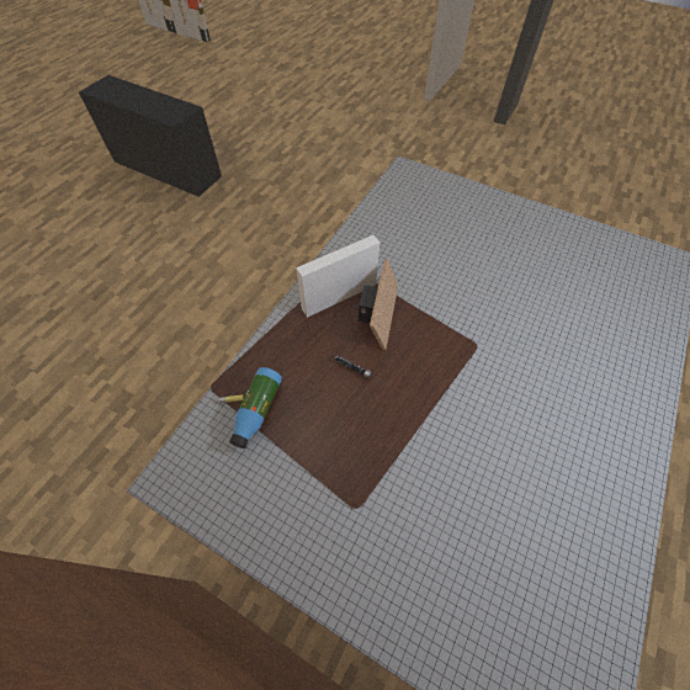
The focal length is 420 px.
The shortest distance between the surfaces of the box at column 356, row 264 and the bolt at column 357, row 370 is 12 cm.
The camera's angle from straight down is 32°.
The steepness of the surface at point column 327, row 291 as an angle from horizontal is 90°.
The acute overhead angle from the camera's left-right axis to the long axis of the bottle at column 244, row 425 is 72°.
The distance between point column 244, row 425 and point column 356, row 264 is 37 cm.
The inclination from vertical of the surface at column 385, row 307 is 22°.
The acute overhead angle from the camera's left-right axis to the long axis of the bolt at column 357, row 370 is 31°.
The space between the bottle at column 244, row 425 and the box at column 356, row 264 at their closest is 16 cm.
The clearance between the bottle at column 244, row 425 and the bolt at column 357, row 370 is 11 cm.
